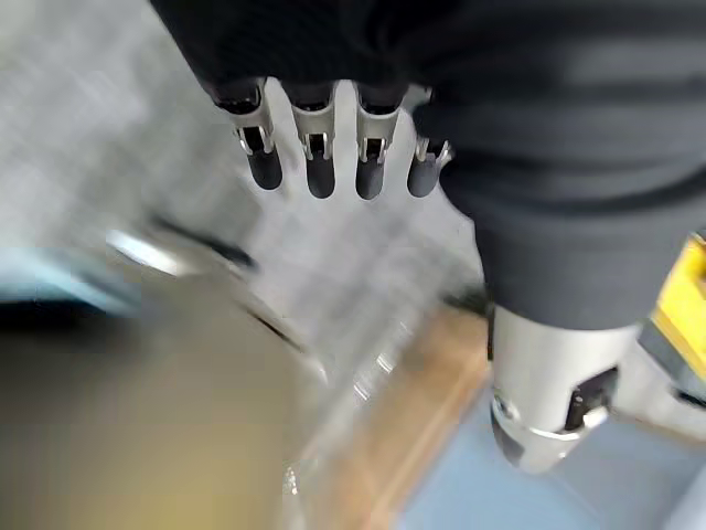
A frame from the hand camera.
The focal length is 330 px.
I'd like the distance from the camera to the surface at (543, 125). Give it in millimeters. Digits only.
67
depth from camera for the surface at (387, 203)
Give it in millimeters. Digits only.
628
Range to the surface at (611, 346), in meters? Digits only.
0.123
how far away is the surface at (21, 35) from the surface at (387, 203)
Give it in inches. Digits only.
22.4
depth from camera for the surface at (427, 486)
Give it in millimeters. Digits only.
510
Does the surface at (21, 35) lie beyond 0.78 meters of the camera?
no
